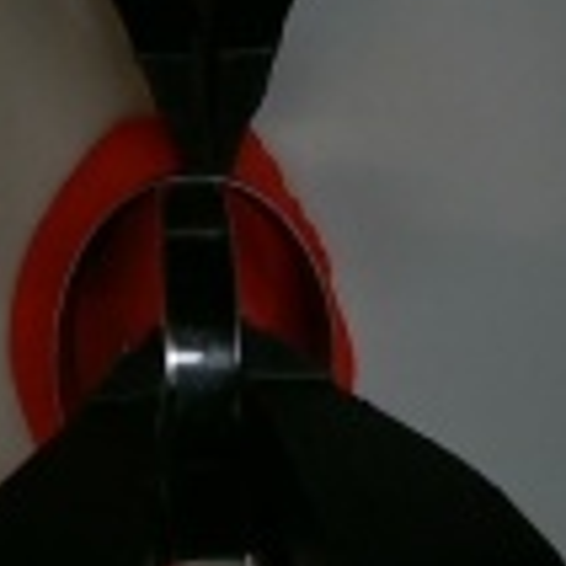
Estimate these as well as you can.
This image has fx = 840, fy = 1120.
how far is it the surface at (536, 162) to the surface at (323, 237)
(in cm) Reply in plain English. Answer: Just about 5.0 centimeters.
What's the range from the camera to the surface at (536, 162), in cm? Reply in plain English. Answer: Close to 20.0 centimeters.
Compute the depth of the surface at (8, 312) in camera coordinates. (in cm) Reply in plain English. Answer: 18.4 centimeters.
Tell me how far into the scene the surface at (29, 221) sits, measured from the camera. (in cm) Reply in plain English. Answer: I'd say 18.3 centimeters.
Find the depth of the surface at (285, 98). (in cm) Reply in plain English. Answer: That's 19.1 centimeters.
